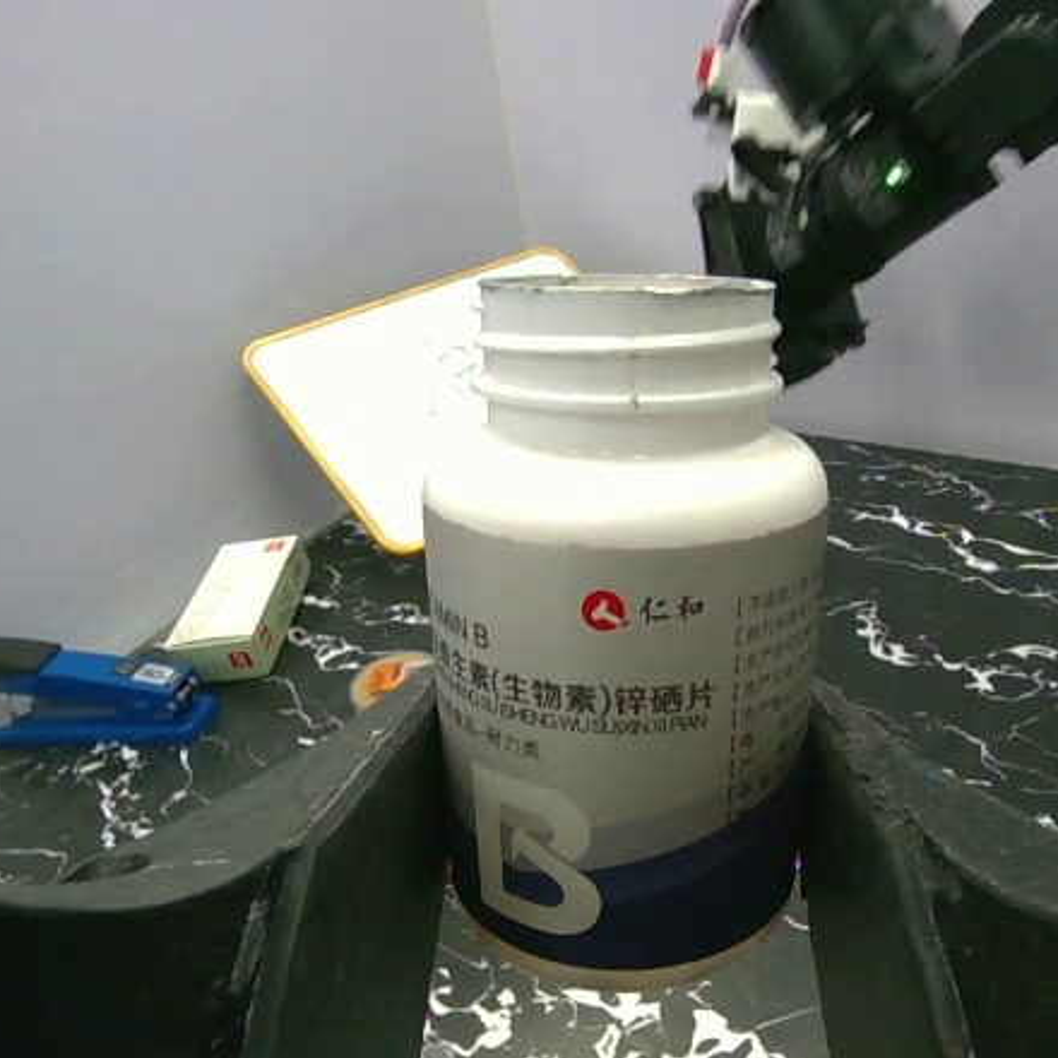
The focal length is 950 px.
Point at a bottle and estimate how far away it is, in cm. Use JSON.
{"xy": [623, 530], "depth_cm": 9.7}
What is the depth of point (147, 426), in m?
0.637
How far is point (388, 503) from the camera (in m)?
0.643
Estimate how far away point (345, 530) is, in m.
0.728
